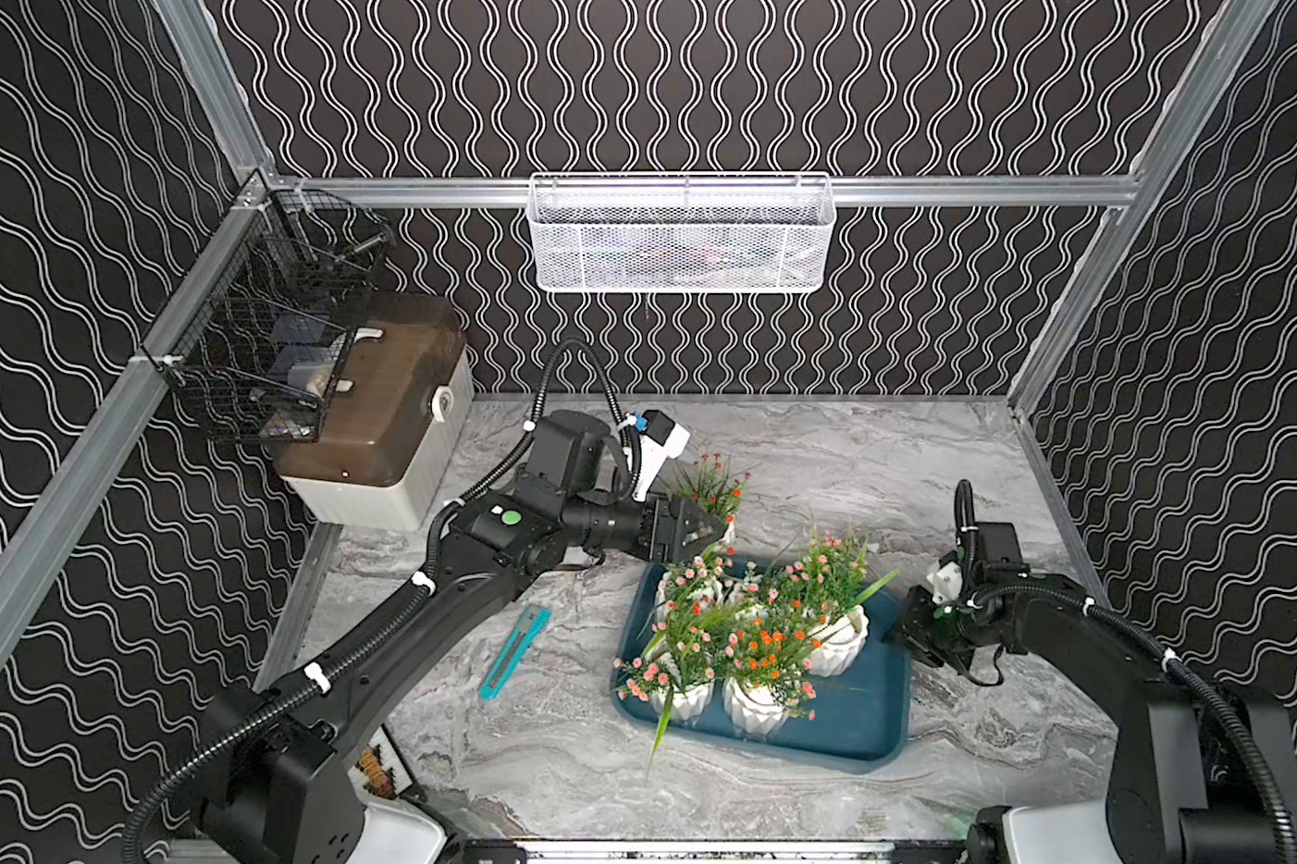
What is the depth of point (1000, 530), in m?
0.75
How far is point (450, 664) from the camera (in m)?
0.92
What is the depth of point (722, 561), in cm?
83.2
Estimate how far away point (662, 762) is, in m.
0.84
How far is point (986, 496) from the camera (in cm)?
110.2
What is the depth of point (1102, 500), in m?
1.04
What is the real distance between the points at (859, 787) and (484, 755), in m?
0.46
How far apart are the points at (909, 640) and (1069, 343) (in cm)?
64.1
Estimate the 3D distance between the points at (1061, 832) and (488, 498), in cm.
55.9
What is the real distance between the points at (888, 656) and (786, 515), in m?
0.26
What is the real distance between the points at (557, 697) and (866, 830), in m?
0.40
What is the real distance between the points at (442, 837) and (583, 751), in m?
0.23
